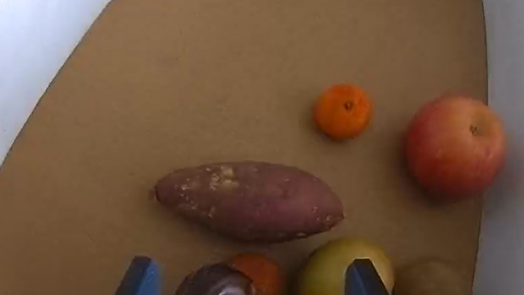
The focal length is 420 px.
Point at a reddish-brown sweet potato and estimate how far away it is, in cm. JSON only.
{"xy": [245, 201], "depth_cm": 19.0}
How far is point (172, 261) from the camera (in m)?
0.202
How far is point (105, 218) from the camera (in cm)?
20.1
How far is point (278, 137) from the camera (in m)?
0.244
